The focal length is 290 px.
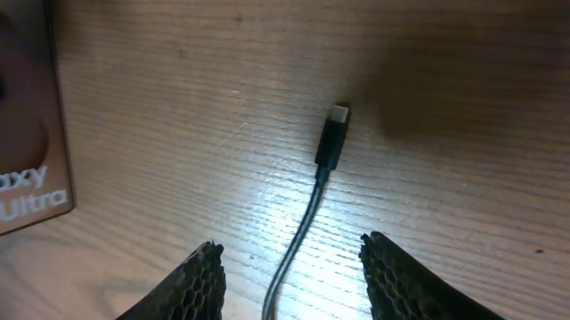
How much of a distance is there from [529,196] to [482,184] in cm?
1.8

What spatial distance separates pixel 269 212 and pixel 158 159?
2.94 inches

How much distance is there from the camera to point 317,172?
0.467 ft

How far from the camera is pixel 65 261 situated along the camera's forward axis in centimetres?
22.2

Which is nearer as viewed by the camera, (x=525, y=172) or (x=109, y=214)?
(x=525, y=172)

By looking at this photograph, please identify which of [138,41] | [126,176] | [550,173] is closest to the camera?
[550,173]

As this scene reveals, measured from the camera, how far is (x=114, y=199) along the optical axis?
0.630ft

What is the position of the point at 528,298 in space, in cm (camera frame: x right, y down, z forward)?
(10.7, 6.1, 12.5)

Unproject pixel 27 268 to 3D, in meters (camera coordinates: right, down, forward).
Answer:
(-0.213, 0.092, 0.239)

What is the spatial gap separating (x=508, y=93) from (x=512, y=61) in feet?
0.04

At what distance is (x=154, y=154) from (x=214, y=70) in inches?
2.52

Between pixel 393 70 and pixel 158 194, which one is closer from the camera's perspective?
pixel 393 70

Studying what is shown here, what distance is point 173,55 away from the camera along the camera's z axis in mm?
157

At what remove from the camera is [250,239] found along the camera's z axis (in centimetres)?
16.4

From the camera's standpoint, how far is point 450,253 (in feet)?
0.43

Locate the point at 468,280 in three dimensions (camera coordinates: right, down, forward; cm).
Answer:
(8.5, 5.6, 13.2)

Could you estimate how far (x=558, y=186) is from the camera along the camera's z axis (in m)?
0.11

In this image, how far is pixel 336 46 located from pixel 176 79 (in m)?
0.09

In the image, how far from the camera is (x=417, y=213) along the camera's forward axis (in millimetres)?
133

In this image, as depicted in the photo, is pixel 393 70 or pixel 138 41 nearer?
pixel 393 70

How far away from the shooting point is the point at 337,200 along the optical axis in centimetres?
14.4

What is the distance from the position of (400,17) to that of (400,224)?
3.63 inches

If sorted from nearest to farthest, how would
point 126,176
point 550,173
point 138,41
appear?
point 550,173 → point 138,41 → point 126,176
